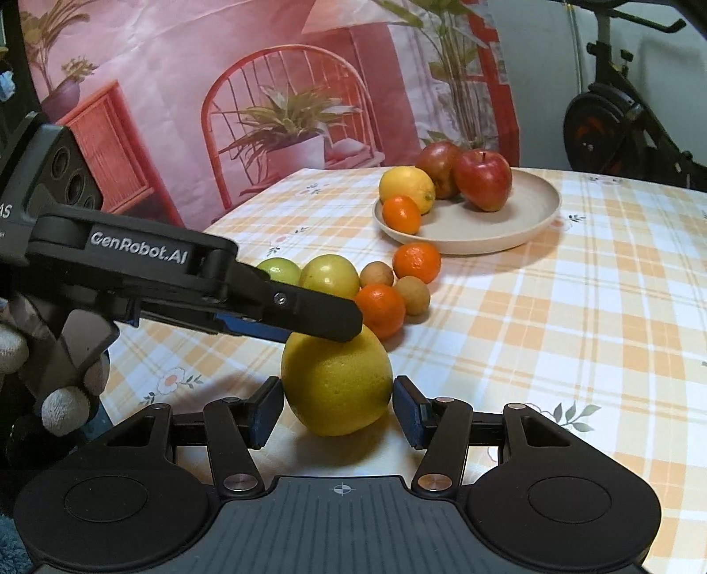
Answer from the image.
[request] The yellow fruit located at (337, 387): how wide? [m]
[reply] Roughly 0.05 m
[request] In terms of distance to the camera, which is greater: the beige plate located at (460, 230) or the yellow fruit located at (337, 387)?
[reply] The beige plate
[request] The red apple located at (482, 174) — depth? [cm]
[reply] Roughly 27 cm
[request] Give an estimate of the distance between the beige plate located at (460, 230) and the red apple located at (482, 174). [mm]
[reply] Roughly 60 mm
